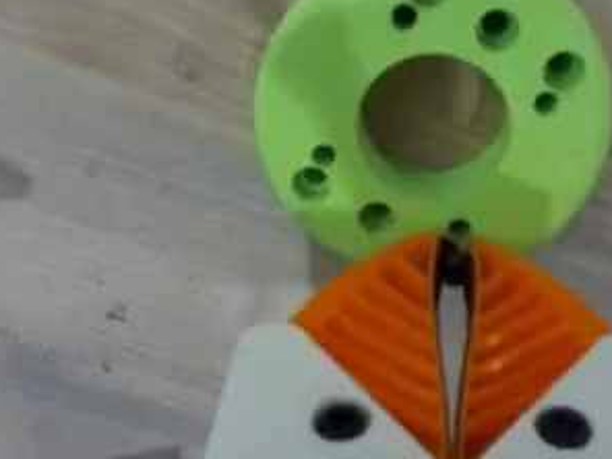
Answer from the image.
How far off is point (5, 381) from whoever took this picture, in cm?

Roughly 26.5 centimetres.

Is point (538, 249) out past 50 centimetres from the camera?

No

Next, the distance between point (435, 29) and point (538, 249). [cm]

Looks like 7.7 centimetres.

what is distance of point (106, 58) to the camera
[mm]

Approximately 208 millimetres.

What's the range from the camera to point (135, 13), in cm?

Somewhere near 20.1 centimetres.

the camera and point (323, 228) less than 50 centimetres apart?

Yes

